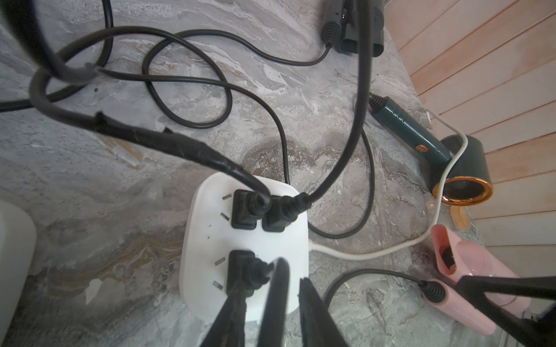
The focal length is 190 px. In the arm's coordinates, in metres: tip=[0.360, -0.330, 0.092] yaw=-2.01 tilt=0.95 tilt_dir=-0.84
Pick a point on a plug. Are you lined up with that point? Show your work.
Plug: at (240, 270)
Where the gripper would land if it went straight down: (273, 287)
Offset right in the image ≈ -0.006 m
Offset up in the image ≈ 0.006 m
Image right, in the arm's axes = (cos(yaw), sin(yaw)) = (cos(-2.01), sin(-2.01)) = (-0.425, -0.905)
Image up, in the arm's axes = (-sin(yaw), cos(yaw)) = (0.905, -0.425)
Move = offset right · image right + offset up · image up = -0.006 · (-0.425, -0.905) + 0.006 · (0.905, -0.425) = (0.008, 0.003) m
Goal = tip + move = (0.360, -0.330) + (0.008, 0.003) = (0.368, -0.327) m
Distance to move = √(0.008² + 0.003²) = 0.009 m
Lined up (within 0.02 m)? 0.009 < 0.02, so yes
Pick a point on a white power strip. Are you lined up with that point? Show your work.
White power strip: at (210, 240)
Where the gripper would land if it went straight down: (273, 287)
Offset right in the image ≈ -0.023 m
Offset up in the image ≈ 0.022 m
Image right, in the arm's axes = (cos(yaw), sin(yaw)) = (cos(-2.01), sin(-2.01)) = (-0.425, -0.905)
Image up, in the arm's axes = (-sin(yaw), cos(yaw)) = (0.905, -0.425)
Move = offset right · image right + offset up · image up = -0.023 · (-0.425, -0.905) + 0.022 · (0.905, -0.425) = (0.030, 0.011) m
Goal = tip + move = (0.360, -0.330) + (0.030, 0.011) = (0.390, -0.319) m
Distance to move = √(0.030² + 0.011²) = 0.032 m
Lined up (within 0.02 m)? 0.032 ≥ 0.02, so no
